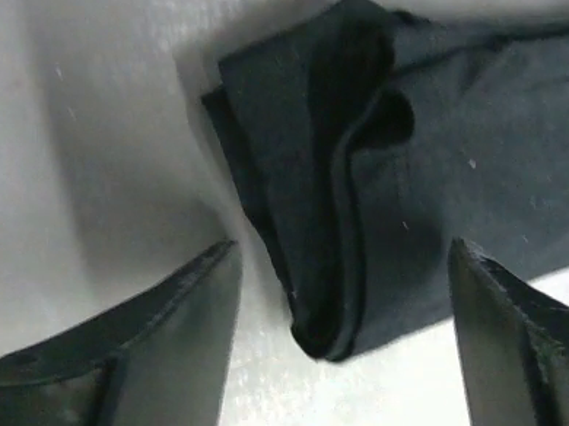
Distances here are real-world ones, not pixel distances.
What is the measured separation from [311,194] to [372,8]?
0.049 metres

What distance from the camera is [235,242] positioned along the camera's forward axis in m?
0.146

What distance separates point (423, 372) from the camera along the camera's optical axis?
8.11 inches

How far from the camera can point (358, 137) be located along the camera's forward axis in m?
0.138

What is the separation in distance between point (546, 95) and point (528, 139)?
0.045 ft

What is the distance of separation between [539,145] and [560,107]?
13 millimetres

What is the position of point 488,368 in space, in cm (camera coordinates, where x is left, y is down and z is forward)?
(-3.8, 2.9, 10.4)

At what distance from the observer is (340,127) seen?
0.137 m

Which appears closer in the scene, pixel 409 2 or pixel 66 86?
pixel 66 86

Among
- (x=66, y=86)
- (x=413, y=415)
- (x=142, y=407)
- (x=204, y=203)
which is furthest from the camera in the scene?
(x=413, y=415)

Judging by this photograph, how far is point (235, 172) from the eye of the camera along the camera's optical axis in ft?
0.467

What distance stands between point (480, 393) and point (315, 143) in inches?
2.62

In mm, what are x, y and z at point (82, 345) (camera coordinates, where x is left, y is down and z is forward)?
(29, 19, 85)

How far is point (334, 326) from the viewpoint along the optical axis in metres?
0.152

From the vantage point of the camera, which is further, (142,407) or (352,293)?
(352,293)

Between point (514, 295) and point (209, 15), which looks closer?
point (514, 295)

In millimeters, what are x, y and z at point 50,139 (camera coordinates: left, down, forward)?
(50, -16, 127)

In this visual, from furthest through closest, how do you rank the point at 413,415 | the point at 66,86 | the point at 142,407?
the point at 413,415 → the point at 66,86 → the point at 142,407

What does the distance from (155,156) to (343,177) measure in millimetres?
45

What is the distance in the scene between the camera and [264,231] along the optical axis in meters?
0.148

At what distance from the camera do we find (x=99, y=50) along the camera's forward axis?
12.5cm

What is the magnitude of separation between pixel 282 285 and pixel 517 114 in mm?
83

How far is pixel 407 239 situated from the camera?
0.149 metres
